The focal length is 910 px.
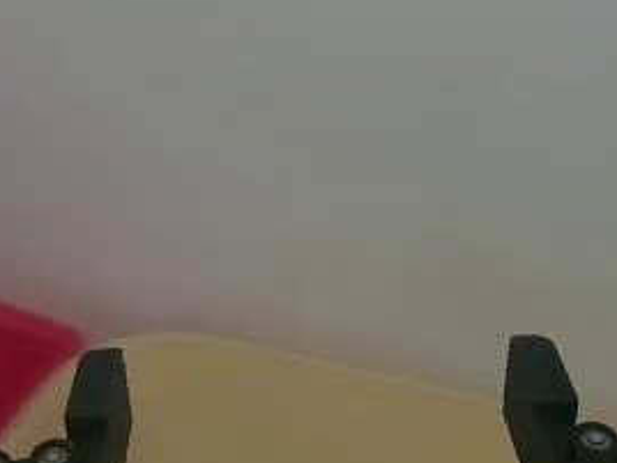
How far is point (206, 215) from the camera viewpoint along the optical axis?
372 mm

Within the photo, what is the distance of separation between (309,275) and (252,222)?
1.29 inches

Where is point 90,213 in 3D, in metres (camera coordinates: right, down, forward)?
(-0.092, -0.008, 0.381)

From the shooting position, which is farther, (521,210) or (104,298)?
(104,298)

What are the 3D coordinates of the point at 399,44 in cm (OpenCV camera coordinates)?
(3.2, -6.5, 31.5)

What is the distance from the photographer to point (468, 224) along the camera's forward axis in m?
0.351

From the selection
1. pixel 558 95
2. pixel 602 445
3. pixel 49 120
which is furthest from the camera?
pixel 49 120

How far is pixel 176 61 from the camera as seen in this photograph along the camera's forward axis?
1.105 feet

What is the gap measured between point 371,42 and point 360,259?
93 millimetres

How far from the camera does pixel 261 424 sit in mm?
361

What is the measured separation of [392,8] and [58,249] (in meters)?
0.183

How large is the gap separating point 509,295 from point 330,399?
0.082 m

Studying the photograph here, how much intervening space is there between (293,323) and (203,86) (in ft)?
0.364

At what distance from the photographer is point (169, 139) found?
35.6 cm

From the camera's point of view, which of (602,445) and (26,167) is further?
(26,167)

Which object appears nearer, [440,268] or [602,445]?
[602,445]

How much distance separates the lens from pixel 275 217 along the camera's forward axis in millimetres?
366

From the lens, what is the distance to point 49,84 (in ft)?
1.157

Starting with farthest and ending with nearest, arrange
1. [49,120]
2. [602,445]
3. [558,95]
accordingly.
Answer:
[49,120]
[558,95]
[602,445]

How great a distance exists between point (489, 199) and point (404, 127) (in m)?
0.043

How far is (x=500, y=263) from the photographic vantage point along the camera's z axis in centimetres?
35.8

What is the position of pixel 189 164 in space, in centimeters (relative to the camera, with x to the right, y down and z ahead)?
(-4.8, -2.7, 36.1)

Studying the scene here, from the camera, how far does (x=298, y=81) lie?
0.332 metres
